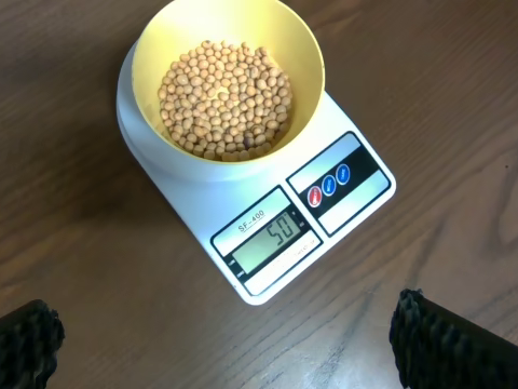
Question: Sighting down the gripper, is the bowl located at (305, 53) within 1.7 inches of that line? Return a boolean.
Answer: false

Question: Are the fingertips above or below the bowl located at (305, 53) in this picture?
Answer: below

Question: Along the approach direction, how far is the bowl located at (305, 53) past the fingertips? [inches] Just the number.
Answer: 7.1

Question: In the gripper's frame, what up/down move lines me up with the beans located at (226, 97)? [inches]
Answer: up: 0.9

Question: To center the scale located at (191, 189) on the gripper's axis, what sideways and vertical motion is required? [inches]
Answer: left: 1.0; down: 1.5

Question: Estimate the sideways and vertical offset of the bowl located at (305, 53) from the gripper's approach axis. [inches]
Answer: right: 2.1; up: 2.1

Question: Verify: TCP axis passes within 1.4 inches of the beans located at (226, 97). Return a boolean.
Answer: true

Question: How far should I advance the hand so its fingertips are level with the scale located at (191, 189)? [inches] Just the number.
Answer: 6.5

